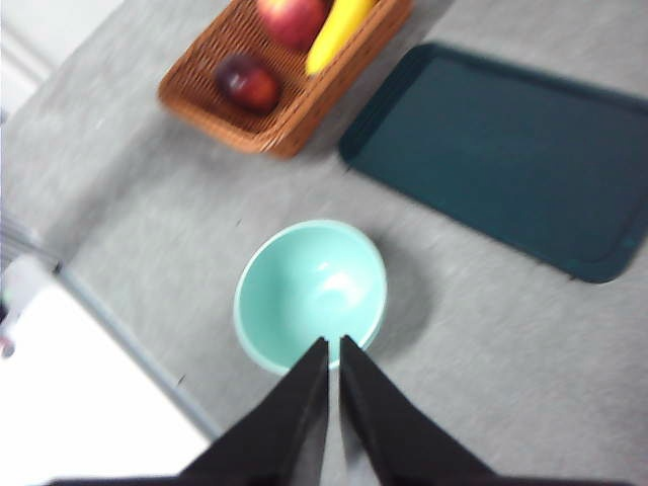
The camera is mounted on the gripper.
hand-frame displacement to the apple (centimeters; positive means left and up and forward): [4.0, 11.4, 43.3]
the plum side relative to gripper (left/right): left
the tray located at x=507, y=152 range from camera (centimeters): 39.1
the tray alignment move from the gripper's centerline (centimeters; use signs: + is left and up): [-15.0, 0.2]
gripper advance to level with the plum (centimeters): 40.0
